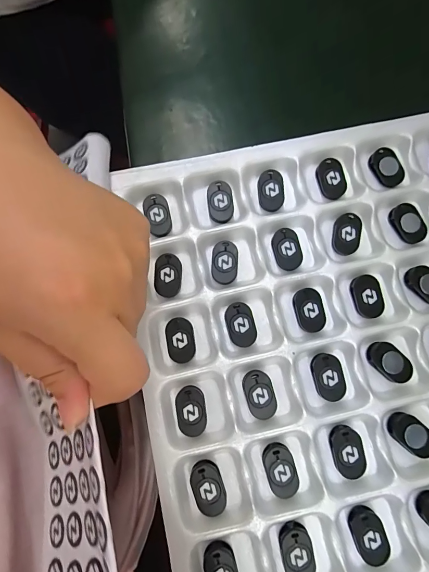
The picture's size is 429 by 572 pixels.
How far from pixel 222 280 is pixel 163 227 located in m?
0.055

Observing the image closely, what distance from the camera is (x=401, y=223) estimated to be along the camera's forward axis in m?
0.239

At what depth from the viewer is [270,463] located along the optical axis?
0.660 ft

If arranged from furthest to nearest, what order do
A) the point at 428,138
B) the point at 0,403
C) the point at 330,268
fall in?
the point at 428,138
the point at 330,268
the point at 0,403

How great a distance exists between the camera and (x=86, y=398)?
14.2cm

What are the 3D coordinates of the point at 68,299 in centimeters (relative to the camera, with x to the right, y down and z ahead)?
(-4.8, 0.5, 11.4)

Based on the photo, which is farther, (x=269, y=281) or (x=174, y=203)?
(x=174, y=203)

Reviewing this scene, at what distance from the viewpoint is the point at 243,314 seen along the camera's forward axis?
22.2cm

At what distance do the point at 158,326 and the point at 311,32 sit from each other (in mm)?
515

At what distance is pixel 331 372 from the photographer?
21.4cm

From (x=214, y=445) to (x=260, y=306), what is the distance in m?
0.090

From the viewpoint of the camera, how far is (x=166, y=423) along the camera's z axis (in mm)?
211

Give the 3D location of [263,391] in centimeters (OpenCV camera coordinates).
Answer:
(3.0, 6.5, 21.1)

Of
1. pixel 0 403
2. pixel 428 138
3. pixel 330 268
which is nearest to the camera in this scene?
pixel 0 403

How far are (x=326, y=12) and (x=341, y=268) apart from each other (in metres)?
0.454

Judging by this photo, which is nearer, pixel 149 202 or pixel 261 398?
pixel 261 398

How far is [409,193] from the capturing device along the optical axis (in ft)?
0.788

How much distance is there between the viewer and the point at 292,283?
227 mm

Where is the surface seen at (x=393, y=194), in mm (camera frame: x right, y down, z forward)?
(125, -64, 239)

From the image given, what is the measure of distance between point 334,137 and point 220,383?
0.189 m

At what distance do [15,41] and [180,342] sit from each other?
2.065 feet

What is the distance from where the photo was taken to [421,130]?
24.9 cm

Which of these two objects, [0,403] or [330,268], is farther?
[330,268]
